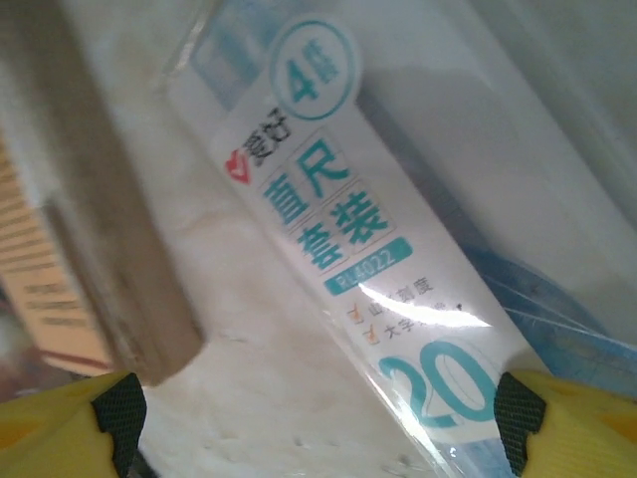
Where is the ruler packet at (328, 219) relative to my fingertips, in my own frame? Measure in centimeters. right: 0.2 cm; up: 3.1 cm; forward: 3.2 cm
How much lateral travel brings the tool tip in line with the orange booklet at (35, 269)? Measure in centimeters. left: 11.7 cm
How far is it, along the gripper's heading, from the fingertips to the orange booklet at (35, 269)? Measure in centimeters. 7.1 cm
